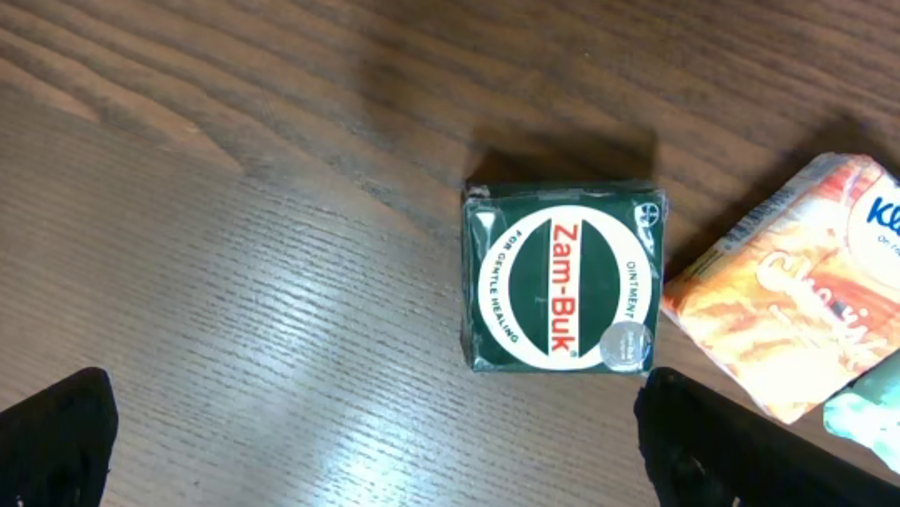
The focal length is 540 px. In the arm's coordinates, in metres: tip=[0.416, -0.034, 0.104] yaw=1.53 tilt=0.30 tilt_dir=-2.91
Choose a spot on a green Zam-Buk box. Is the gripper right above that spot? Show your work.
Green Zam-Buk box: pixel (560, 240)
Where the gripper would land: (394, 250)
Gap right in the picture ≈ 0.054 m
Gap up in the picture ≈ 0.011 m
Picture right, in the arm's axes = (cos(yaw), sin(yaw)) = (cos(1.53), sin(1.53)) = (0.041, 0.999)
Picture up, in the arm's axes = (-sin(yaw), cos(yaw)) = (-0.999, 0.041)
Move = gap right × picture right + gap up × picture up = 0.054 × (0.041, 0.999) + 0.011 × (-0.999, 0.041) = (-0.009, 0.054) m
New position = tip + move = (0.416, -0.034) + (-0.009, 0.054) = (0.407, 0.020) m
Distance to move = √((-0.009)² + 0.054²) = 0.055 m
Lined up (within 0.02 m)? 0.055 ≥ 0.02, so no
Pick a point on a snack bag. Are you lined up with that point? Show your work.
Snack bag: pixel (784, 301)
Where the gripper would land: (394, 250)
Gap right in the picture ≈ 0.122 m
Gap up in the picture ≈ -0.005 m
Picture right, in the arm's axes = (cos(yaw), sin(yaw)) = (cos(1.53), sin(1.53)) = (0.041, 0.999)
Picture up, in the arm's axes = (-sin(yaw), cos(yaw)) = (-0.999, 0.041)
Move = gap right × picture right + gap up × picture up = 0.122 × (0.041, 0.999) + (-0.005) × (-0.999, 0.041) = (0.010, 0.122) m
New position = tip + move = (0.416, -0.034) + (0.010, 0.122) = (0.426, 0.088) m
Distance to move = √(0.010² + 0.122²) = 0.122 m
Lined up (within 0.02 m)? 0.122 ≥ 0.02, so no
